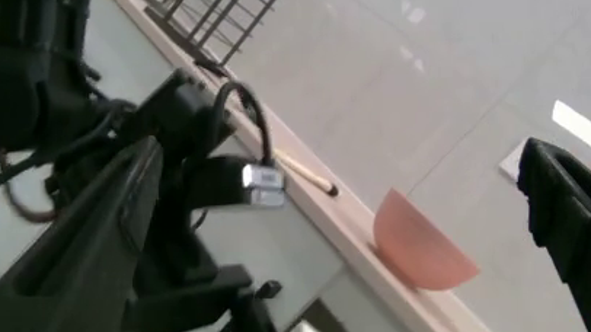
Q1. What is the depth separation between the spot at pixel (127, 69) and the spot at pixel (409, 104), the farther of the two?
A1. 0.40 metres

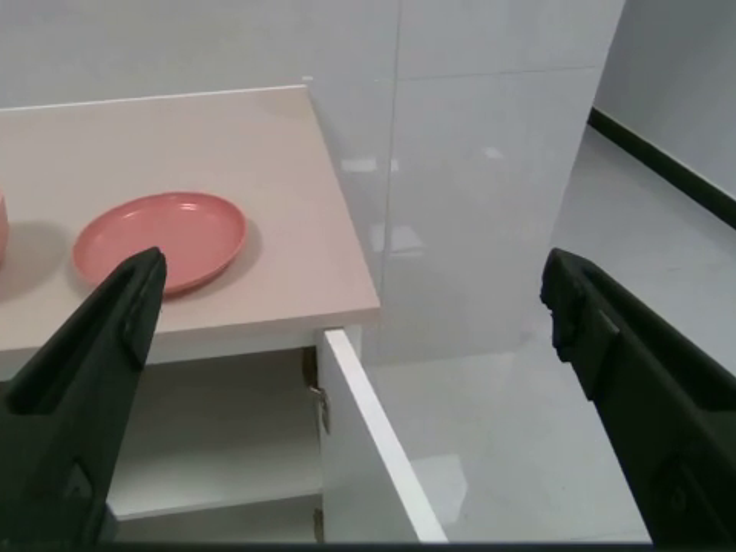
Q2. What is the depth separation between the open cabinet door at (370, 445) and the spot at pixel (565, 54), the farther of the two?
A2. 0.59 metres

